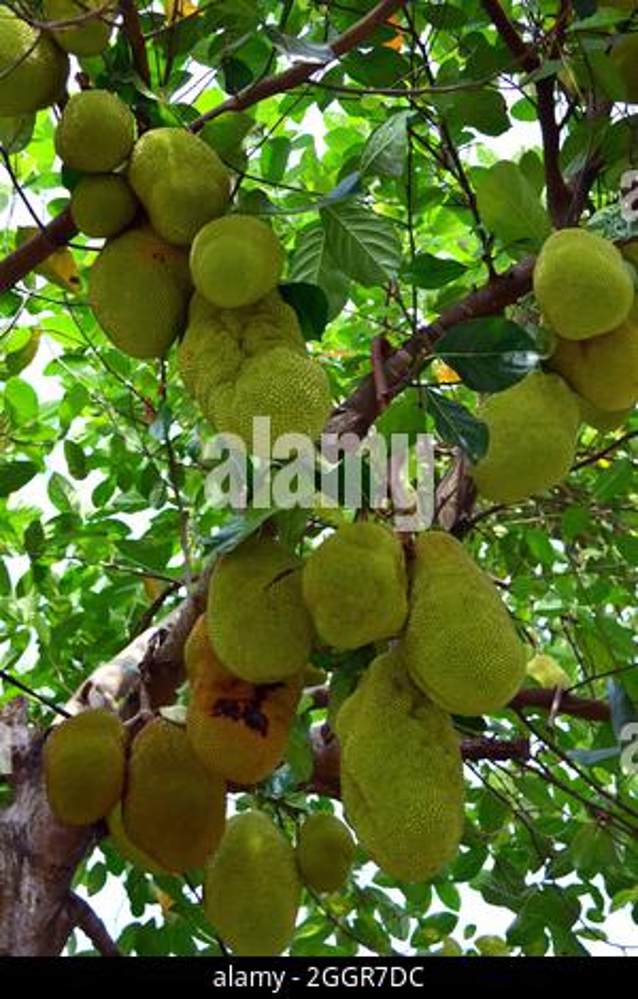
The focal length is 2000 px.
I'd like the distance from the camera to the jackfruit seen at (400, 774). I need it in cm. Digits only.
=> 349.1
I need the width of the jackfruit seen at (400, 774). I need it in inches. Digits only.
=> 8.4
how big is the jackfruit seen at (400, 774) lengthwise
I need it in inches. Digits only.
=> 15.7
